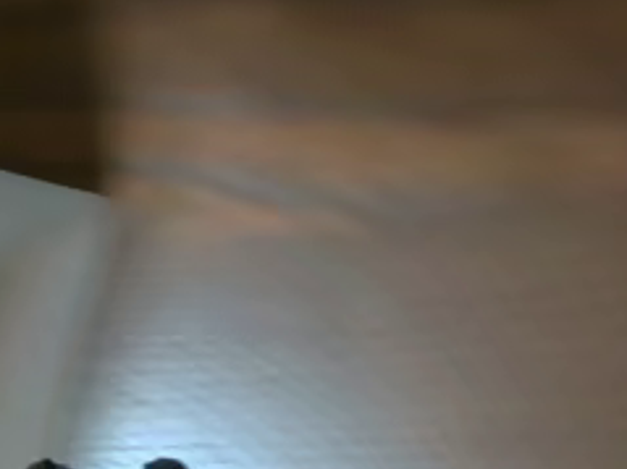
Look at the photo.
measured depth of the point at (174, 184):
0.190 meters.
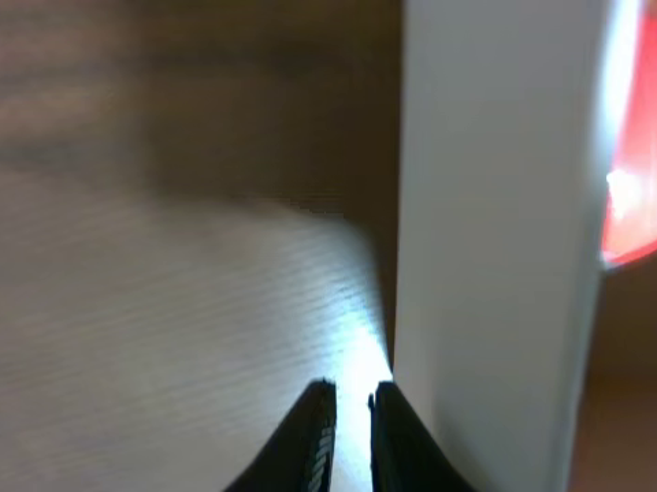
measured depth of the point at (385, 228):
0.144 meters.
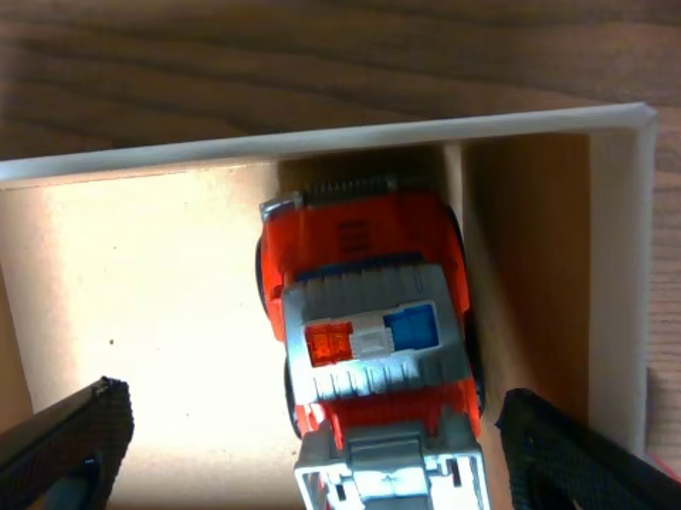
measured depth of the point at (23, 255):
0.173 meters.
